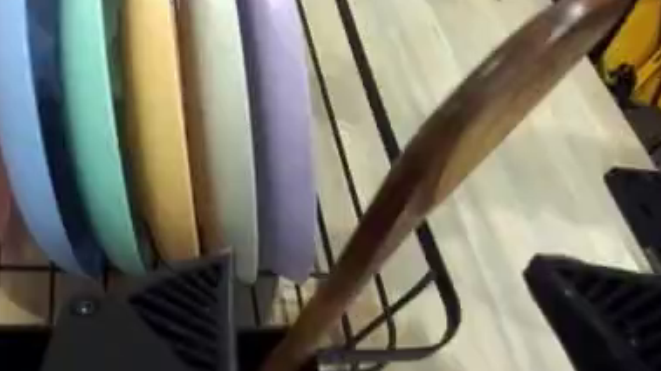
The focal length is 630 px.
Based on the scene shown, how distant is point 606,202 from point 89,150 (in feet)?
1.438

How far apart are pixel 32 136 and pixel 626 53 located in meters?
2.092

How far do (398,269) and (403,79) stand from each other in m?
0.204

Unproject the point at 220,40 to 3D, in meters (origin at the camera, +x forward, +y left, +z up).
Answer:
(0.250, 0.043, 0.057)

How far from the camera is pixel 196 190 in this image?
0.260 metres

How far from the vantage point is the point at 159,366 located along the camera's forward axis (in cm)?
13.5

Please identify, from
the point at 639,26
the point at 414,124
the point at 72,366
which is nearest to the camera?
the point at 72,366

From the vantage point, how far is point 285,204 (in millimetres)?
276

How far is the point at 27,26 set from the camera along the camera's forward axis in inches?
8.55

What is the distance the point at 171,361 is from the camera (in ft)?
0.450

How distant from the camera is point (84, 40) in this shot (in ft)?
0.748

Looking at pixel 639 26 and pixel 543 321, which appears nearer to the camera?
pixel 543 321

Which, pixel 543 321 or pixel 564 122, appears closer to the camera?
pixel 543 321

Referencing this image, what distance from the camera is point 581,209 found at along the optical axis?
0.526 metres

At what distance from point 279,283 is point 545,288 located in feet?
0.730

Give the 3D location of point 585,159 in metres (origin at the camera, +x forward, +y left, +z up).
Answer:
(0.572, -0.210, 0.021)

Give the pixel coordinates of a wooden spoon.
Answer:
(419, 194)

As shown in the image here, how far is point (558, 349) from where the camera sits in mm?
425
